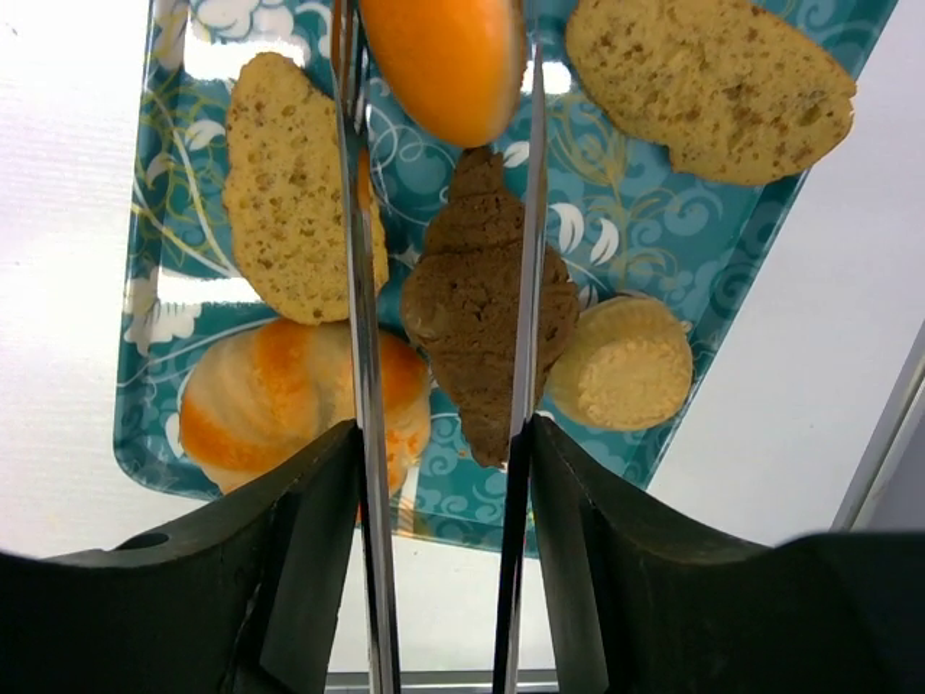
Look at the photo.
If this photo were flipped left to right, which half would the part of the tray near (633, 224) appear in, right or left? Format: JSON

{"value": "left"}

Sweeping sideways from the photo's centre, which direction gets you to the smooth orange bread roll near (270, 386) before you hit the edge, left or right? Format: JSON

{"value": "left"}

